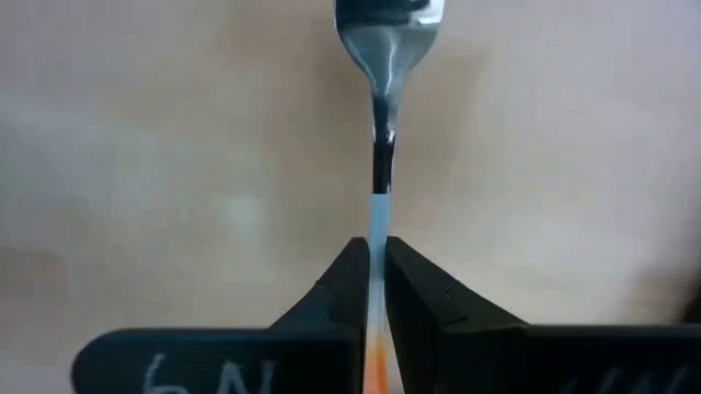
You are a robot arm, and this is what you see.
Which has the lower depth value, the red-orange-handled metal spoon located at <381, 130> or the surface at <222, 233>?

Between the surface at <222, 233> and the red-orange-handled metal spoon located at <381, 130>, the nearer to the camera turns out to be the red-orange-handled metal spoon located at <381, 130>.

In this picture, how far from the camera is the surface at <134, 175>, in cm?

Seen from the camera, the surface at <134, 175> lies at a depth of 11.3 cm.

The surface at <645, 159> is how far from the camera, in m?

From the viewpoint of this photo, the surface at <645, 159> is 0.132 m away.

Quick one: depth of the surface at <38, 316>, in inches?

Relative to the camera, the surface at <38, 316> sits at a depth of 4.8 in.

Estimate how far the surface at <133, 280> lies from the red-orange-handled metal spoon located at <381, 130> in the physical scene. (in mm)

The red-orange-handled metal spoon located at <381, 130> and the surface at <133, 280> sit about 100 mm from each other.

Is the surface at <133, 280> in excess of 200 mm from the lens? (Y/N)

N

